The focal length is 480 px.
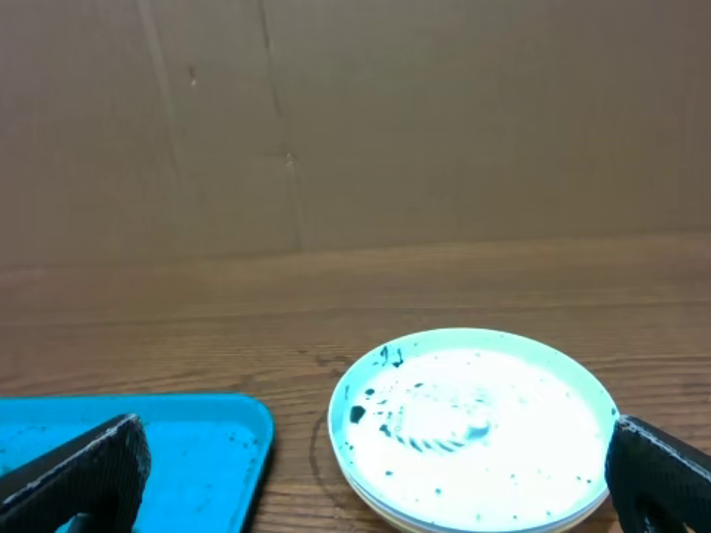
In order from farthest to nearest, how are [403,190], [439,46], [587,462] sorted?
1. [403,190]
2. [439,46]
3. [587,462]

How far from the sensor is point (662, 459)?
0.075 meters

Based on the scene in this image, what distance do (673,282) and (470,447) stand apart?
31.1 centimetres

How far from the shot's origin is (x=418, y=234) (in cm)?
62.0

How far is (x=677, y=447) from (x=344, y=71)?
539 mm

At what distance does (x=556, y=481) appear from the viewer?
0.274 m

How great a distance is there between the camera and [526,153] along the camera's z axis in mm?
559

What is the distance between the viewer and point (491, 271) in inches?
21.06

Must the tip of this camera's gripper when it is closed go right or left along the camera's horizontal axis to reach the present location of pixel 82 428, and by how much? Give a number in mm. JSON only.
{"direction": "left", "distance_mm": 217}

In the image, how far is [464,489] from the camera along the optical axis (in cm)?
27.8

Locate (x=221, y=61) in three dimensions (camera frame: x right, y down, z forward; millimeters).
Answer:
(-155, -238, 560)

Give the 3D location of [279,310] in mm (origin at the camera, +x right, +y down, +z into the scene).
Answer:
(-81, 47, 518)

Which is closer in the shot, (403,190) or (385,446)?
(385,446)

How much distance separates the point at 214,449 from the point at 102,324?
0.884ft

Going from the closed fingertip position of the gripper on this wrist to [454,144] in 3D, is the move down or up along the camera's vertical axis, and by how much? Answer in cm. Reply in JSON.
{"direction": "up", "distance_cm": 17.9}

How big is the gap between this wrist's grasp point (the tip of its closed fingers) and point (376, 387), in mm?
274

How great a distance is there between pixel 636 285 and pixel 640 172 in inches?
6.28

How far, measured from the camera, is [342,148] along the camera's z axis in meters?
0.585

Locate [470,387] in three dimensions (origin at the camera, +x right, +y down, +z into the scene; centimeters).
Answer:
(8.6, 9.0, 35.4)

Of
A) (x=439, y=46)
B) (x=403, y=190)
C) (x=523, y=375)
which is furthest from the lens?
(x=403, y=190)

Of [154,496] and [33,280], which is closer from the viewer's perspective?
[154,496]

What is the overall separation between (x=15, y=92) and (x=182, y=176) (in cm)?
22.4

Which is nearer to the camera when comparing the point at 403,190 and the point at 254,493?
the point at 254,493

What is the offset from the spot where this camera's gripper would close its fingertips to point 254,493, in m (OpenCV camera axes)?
(-0.065, 0.104, 0.201)

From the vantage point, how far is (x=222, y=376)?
0.425 meters

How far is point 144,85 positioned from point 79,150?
0.132 m

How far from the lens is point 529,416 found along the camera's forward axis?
0.322 meters
